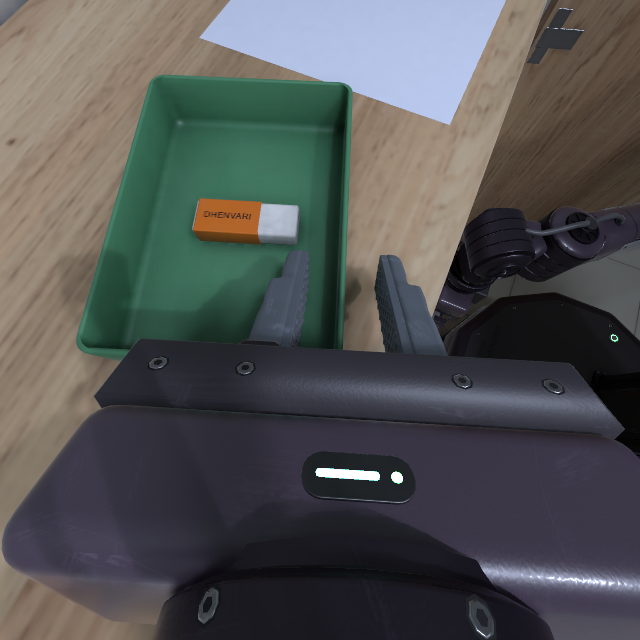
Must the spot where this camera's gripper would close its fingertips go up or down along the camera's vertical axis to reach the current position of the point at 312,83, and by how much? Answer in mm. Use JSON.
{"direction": "up", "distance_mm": 119}

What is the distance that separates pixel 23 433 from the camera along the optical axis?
0.540 ft

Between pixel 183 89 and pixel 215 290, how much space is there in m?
0.132

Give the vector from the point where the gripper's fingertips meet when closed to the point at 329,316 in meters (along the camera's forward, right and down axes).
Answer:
(0.018, -0.006, 0.024)

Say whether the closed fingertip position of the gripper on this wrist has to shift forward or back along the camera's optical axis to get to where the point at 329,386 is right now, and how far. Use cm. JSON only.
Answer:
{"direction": "back", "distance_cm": 9.2}

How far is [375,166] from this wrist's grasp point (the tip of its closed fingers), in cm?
9.8

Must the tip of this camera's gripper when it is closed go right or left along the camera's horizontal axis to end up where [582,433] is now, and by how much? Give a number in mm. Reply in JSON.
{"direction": "right", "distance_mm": 43}

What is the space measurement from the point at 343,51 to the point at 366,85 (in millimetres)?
40

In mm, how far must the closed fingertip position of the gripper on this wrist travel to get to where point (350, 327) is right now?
37

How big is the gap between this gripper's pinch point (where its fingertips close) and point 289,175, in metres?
0.090

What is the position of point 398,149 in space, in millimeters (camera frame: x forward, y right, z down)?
(217, 55, -119)

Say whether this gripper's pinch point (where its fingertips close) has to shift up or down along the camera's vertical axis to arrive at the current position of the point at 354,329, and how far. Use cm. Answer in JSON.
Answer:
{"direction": "down", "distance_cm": 3.2}

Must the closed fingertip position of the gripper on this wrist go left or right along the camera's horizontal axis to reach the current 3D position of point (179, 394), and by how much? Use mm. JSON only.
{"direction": "left", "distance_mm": 42}

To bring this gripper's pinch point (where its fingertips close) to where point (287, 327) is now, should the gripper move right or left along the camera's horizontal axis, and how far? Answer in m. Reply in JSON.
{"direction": "left", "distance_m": 0.023}

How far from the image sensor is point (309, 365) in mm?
74

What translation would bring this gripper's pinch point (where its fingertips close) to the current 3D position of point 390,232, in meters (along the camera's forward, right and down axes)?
(0.037, 0.033, -0.030)

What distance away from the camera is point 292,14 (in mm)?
256

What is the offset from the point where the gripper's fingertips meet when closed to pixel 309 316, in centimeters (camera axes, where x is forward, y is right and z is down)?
(1.8, -1.8, 2.4)

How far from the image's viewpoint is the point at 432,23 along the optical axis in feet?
0.829

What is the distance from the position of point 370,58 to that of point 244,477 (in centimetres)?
30.3
